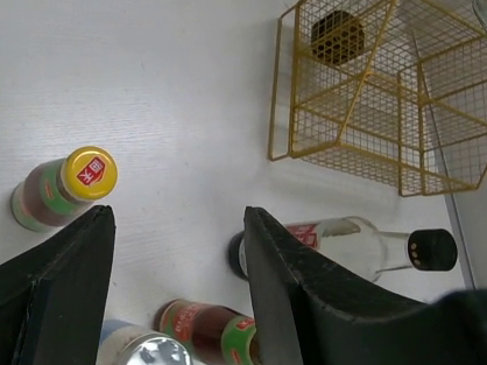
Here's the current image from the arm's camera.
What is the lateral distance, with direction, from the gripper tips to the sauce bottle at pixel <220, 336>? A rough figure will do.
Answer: 26 mm right
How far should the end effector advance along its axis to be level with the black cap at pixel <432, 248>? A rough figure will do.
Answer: 77 mm
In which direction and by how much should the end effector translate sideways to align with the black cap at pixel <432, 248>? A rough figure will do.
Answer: 176 mm right
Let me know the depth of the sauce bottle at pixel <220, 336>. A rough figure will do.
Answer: 371 mm
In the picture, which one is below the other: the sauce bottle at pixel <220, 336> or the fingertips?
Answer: the sauce bottle at pixel <220, 336>
